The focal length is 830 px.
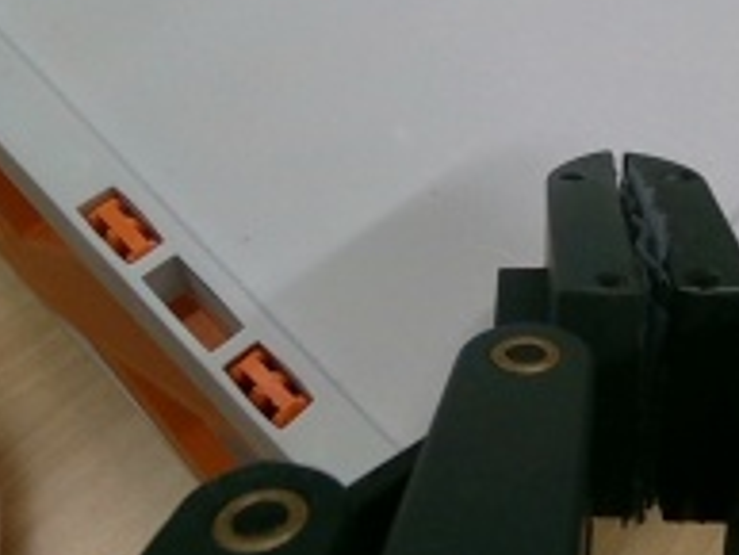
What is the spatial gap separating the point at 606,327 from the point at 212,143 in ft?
0.192

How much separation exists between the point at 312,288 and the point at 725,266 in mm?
50

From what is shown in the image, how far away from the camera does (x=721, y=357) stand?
7.5 cm

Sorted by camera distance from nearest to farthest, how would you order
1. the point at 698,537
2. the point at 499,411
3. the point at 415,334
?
1. the point at 499,411
2. the point at 415,334
3. the point at 698,537

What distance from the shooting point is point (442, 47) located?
125 mm

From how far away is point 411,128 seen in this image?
0.118 m

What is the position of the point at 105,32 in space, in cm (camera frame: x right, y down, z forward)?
(-3.4, -3.2, 11.5)

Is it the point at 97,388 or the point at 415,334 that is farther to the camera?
the point at 97,388

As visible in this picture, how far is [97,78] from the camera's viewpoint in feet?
0.367

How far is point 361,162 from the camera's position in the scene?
11.4 centimetres

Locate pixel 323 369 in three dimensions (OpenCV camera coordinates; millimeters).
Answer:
(-5, 10, 100)

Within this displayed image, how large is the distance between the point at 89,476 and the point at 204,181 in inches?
7.04

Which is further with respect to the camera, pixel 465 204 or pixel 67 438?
pixel 67 438

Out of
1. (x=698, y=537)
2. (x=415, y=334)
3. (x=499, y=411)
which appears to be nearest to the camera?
(x=499, y=411)

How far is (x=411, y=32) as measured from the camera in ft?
0.413

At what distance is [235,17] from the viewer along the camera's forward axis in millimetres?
122

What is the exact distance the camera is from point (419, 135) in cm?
11.8

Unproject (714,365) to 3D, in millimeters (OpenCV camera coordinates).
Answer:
(33, 9, 76)

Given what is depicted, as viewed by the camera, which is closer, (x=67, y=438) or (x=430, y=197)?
(x=430, y=197)

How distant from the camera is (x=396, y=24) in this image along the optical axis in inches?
4.97

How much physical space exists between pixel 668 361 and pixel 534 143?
0.166ft
